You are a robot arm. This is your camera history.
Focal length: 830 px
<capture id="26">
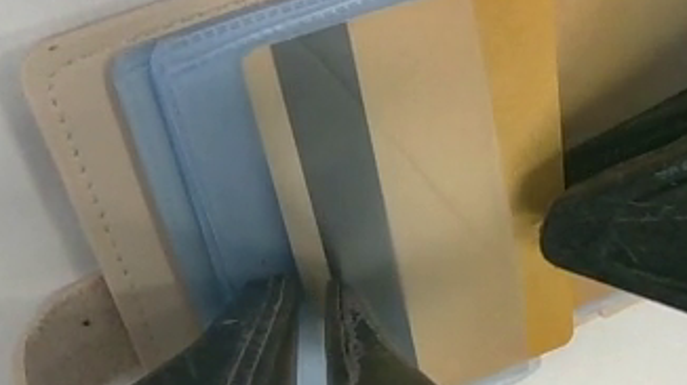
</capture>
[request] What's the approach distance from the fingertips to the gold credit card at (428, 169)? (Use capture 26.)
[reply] about 1.5 cm
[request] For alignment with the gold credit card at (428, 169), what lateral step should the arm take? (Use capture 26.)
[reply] right: 2.1 cm
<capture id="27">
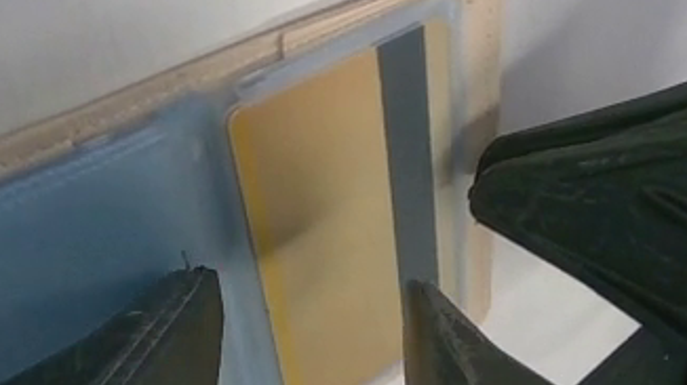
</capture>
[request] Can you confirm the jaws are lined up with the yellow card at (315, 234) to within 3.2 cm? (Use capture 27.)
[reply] yes
